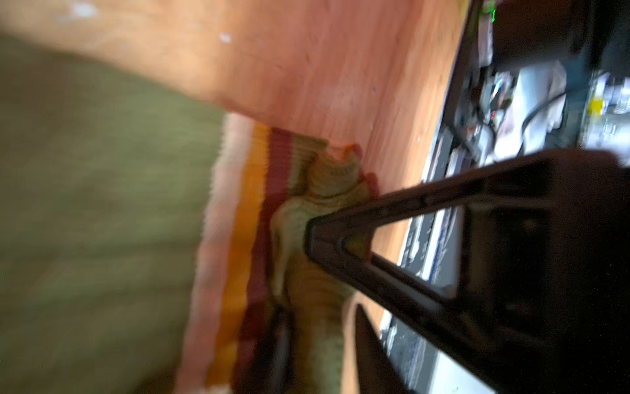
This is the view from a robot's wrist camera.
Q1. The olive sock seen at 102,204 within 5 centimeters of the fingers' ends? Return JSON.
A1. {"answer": false}

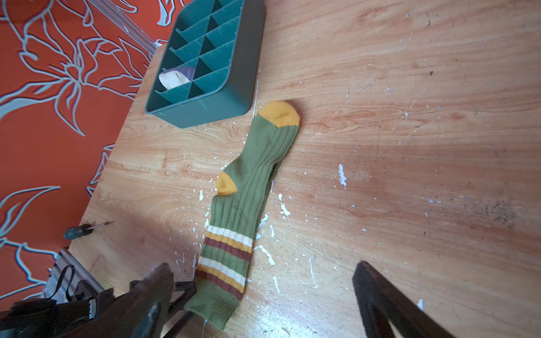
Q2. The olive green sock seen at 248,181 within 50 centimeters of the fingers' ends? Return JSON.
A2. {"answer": true}

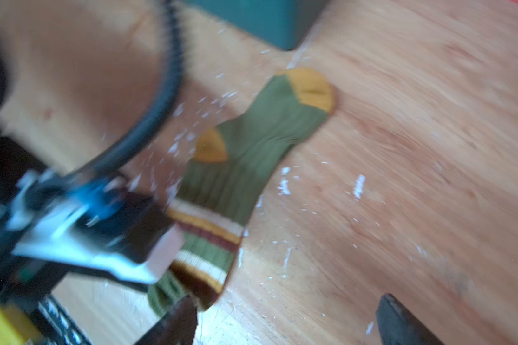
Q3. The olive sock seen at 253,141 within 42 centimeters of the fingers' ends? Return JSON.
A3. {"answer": true}

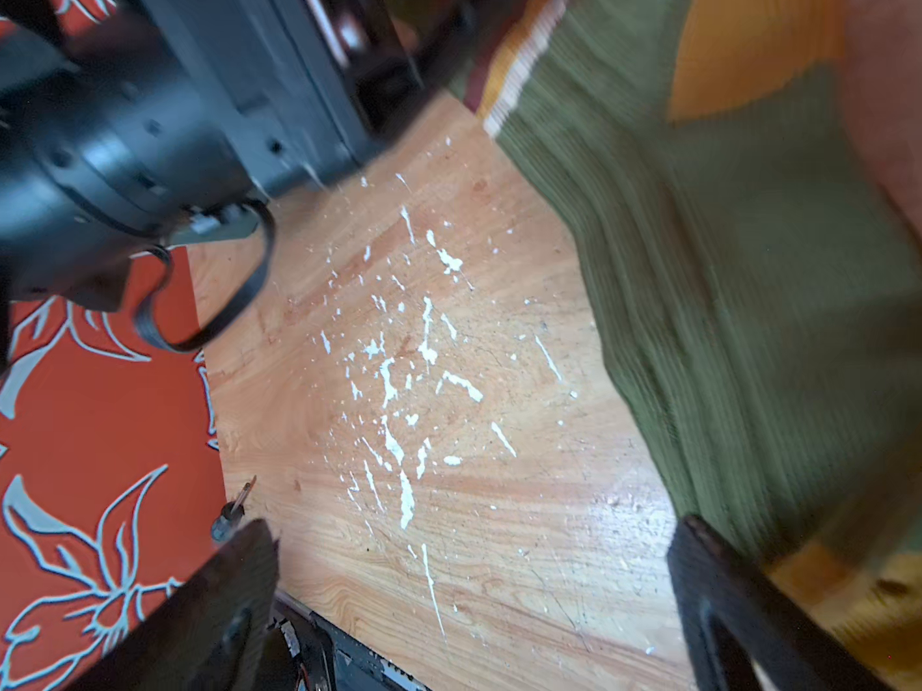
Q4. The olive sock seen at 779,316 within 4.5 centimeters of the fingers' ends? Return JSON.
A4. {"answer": false}

